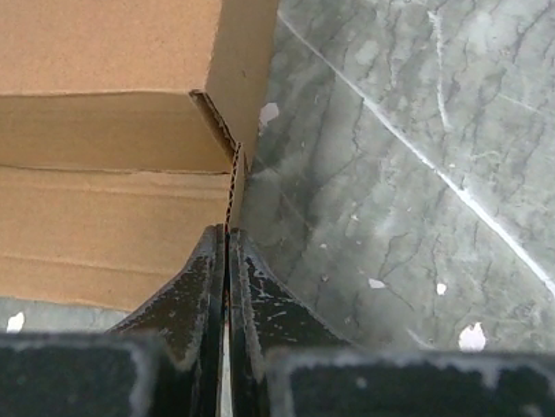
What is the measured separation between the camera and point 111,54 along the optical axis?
0.140 m

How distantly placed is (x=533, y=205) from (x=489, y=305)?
32mm

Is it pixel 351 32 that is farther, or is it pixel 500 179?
pixel 351 32

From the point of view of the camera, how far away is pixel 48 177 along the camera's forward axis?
0.185 metres

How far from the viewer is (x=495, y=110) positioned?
171mm

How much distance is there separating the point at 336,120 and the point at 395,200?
34 mm

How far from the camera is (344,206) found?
0.553 feet

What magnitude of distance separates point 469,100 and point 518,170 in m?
0.027

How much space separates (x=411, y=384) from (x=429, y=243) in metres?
0.131

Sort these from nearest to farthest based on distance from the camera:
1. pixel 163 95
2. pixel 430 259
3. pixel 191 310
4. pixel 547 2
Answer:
1. pixel 191 310
2. pixel 163 95
3. pixel 430 259
4. pixel 547 2

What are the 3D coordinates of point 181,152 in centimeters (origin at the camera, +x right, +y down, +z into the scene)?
(-3.0, -1.7, 16.4)

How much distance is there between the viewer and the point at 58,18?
0.149 m

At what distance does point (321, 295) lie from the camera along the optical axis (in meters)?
0.160

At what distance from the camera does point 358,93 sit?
0.181m

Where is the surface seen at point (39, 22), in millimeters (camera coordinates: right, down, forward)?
(-70, -55, 150)

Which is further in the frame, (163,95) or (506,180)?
(506,180)

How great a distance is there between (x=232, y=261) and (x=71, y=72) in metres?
0.070

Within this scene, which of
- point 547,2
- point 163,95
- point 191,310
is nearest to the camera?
point 191,310

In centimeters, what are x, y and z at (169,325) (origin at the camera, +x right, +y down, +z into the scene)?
(-1.6, 1.8, 8.1)

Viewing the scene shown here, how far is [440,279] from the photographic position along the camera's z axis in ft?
0.513

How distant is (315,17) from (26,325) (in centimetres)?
14.8

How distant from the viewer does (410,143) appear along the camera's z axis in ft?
0.564
